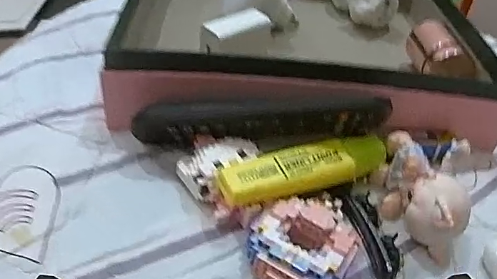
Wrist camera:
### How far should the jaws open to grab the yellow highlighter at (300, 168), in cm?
approximately 2.7 cm

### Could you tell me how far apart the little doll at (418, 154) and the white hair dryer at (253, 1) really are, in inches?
approximately 7.4 in

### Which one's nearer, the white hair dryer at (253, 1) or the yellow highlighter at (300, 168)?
the yellow highlighter

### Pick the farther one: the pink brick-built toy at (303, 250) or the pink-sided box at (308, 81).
the pink-sided box

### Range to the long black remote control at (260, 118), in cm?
approximately 24.5 cm

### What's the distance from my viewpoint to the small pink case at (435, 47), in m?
approximately 0.321 m

